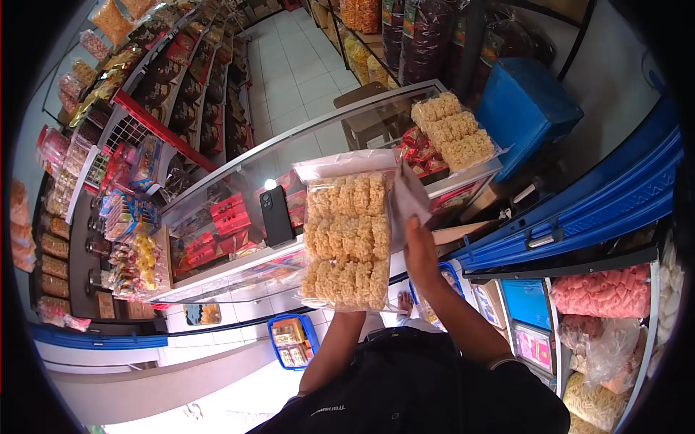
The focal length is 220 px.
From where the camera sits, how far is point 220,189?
1.189 m

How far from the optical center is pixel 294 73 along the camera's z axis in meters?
2.476

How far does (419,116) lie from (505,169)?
1.107ft

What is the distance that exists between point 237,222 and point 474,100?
3.342ft

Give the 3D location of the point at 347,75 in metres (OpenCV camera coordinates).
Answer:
(-0.037, -1.658, 2.239)

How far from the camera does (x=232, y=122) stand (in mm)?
1954

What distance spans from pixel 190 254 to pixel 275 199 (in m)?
0.409

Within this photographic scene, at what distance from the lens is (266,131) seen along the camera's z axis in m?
2.199

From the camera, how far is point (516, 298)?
29.30 inches

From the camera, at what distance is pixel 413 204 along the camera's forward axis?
298 mm

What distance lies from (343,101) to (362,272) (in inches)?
32.24

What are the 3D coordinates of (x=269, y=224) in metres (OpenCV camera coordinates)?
(-0.218, 0.022, 0.569)

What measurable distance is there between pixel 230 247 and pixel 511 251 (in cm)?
100.8

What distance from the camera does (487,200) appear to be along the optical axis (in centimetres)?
71.6

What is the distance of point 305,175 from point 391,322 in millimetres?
1354

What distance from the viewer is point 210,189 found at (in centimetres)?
111.4

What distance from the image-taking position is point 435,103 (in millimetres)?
499

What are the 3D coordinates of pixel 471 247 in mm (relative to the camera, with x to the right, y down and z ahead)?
(561, 149, 923)
